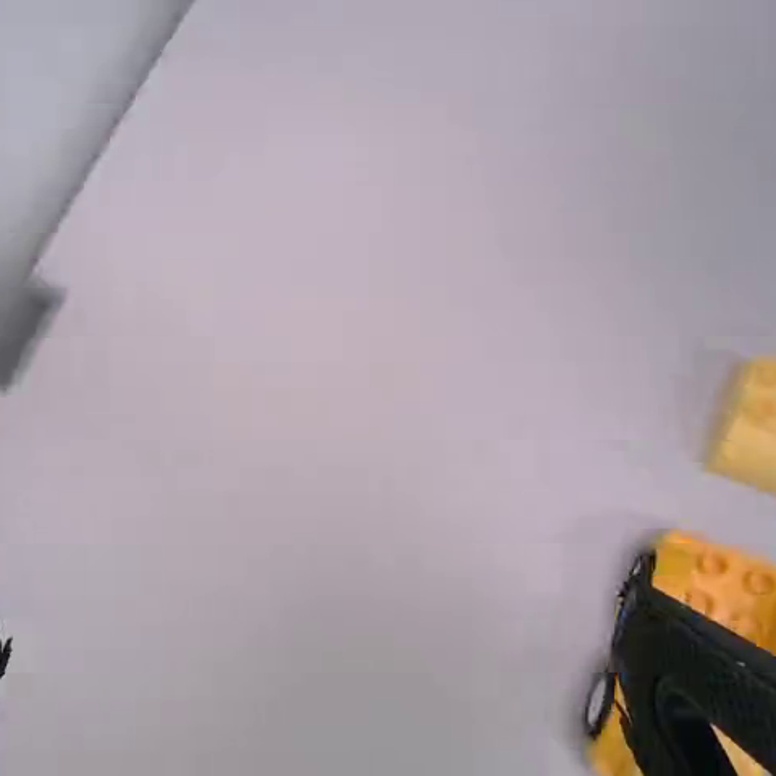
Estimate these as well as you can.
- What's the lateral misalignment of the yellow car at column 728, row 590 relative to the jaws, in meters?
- Right 0.155 m.
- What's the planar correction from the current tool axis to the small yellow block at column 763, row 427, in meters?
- Right 0.179 m and down 0.047 m.
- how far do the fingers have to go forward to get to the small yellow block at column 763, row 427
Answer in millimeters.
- 144 mm.
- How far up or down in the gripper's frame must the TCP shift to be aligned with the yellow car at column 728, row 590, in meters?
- Down 0.093 m.
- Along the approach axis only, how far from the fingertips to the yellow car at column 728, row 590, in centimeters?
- 10.4 cm.
